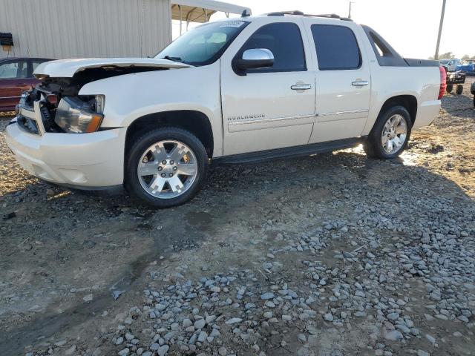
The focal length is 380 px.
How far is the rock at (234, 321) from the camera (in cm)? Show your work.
Endpoints: (225, 322), (242, 319)
Actual size ≈ 10.6 cm
Size in the image = √((242 − 225)² + (322 − 319)²) = 17 px
Distance = focal length × actual size / size in the image = 380 × 10.6 / 17 = 236.9 cm
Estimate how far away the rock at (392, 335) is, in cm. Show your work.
Endpoints: (384, 337), (402, 334)
Actual size ≈ 10.4 cm
Size in the image = √((402 − 384)² + (337 − 334)²) = 18 px
Distance = focal length × actual size / size in the image = 380 × 10.4 / 18 = 219.6 cm
